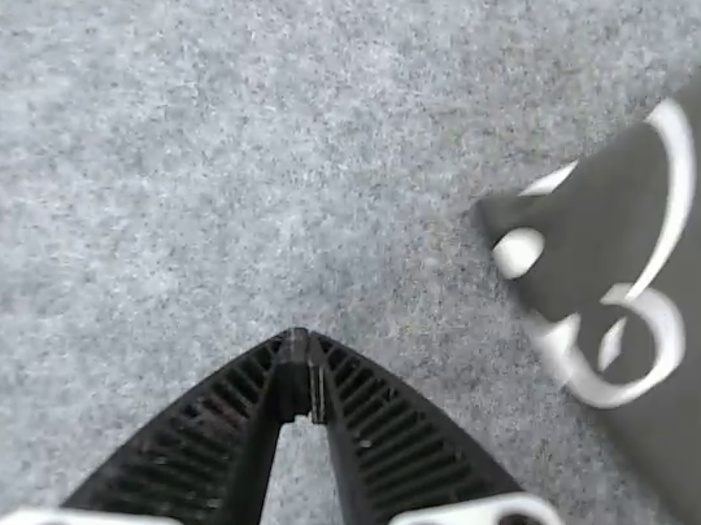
> If you measured from the camera, how much farther would the spot at pixel (48,17) be than the spot at pixel (426,427) (cm)? Spell it out.
Six centimetres
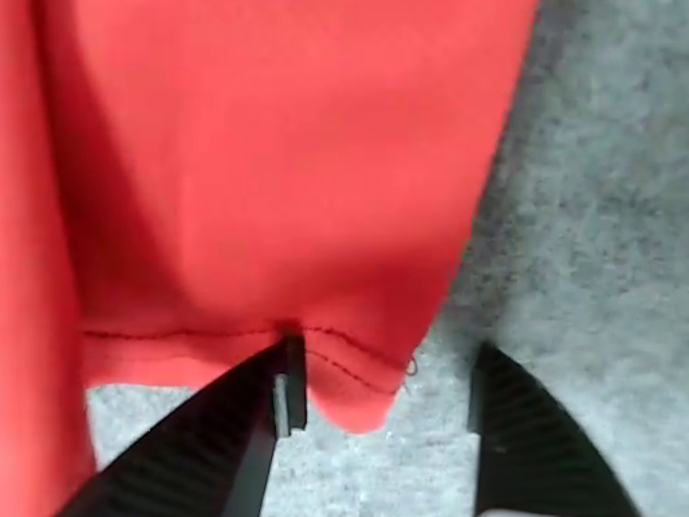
> If you measured from the camera, how much farther would the spot at pixel (389,516) be than the spot at pixel (440,303) (cm)? Spell it out.
Two centimetres
